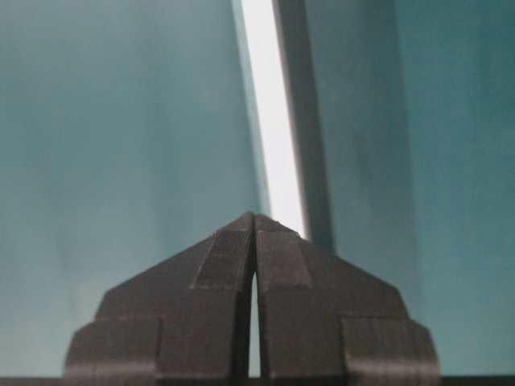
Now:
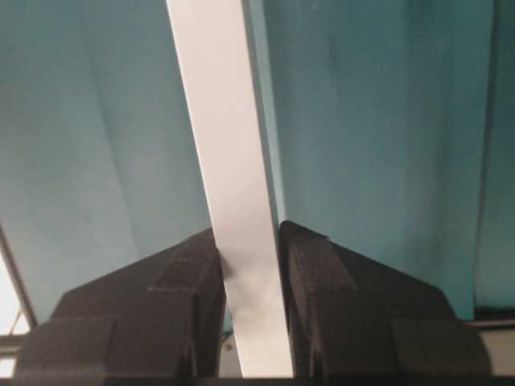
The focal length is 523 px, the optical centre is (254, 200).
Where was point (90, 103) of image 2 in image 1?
[32, 205]
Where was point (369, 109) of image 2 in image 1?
[409, 211]
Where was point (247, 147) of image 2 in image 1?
moved
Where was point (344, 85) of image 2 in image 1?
[371, 178]
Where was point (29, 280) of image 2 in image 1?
out of view
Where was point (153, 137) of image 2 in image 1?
[112, 252]
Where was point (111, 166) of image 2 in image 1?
[56, 291]
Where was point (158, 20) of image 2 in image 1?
[122, 97]
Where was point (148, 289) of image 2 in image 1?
on the gripper
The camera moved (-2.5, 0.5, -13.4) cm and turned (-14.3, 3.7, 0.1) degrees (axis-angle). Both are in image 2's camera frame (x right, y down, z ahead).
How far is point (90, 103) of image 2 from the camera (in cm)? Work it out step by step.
Same point in image 1: (32, 205)
Lens distortion: small
Without the rotation = (32, 205) rotated by (14.3, -3.7, -0.1) degrees = (-17, 70)
Shift in x = -17 − 90 = -107 px
Pixels from centre = -17 − 254 = -271 px
Depth = (focal length × move right − pixels from centre × move ahead) / shift = (523 × (-2.5) − (-271) × (-13.4)) / (-107) = (-1307.5 − 3631.4) / (-107) = -4938.9 / (-107) = 46.2 cm
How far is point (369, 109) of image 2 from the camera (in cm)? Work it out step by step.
Same point in image 1: (409, 211)
Lens distortion: small
Without the rotation = (409, 211) rotated by (14.3, -3.7, -0.1) degrees = (376, 79)
Shift in y = 79 − 109 = -30 px
Pixels from centre = 79 − 200 = -121 px
Depth = (focal length × move down − pixels from centre × move ahead) / shift = (523 × 0.5 − (-121) × (-13.4)) / (-30) = (261.5 − 1621.4) / (-30) = -1359.9 / (-30) = 45.3 cm
